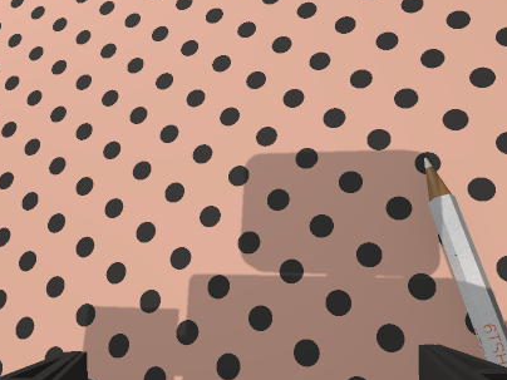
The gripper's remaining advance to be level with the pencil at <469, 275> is 1.0 inches.
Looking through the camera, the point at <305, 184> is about 7.2 inches away.
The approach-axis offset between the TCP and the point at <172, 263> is 2.5 inches.
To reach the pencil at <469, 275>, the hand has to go right.
